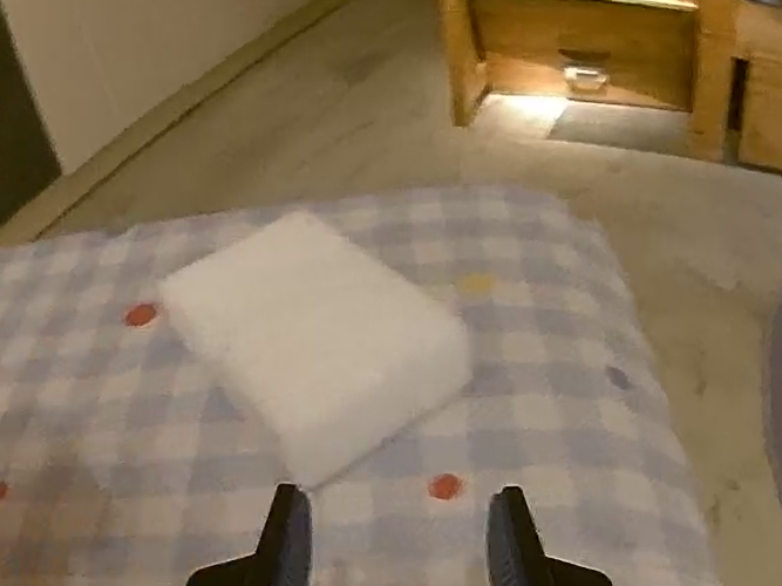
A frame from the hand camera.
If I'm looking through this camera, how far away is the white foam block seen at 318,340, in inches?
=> about 8.8 inches
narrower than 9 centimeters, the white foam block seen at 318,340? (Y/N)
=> Y
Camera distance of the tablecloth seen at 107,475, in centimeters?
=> about 23.0 centimeters
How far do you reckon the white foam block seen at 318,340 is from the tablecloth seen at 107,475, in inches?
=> about 3.5 inches
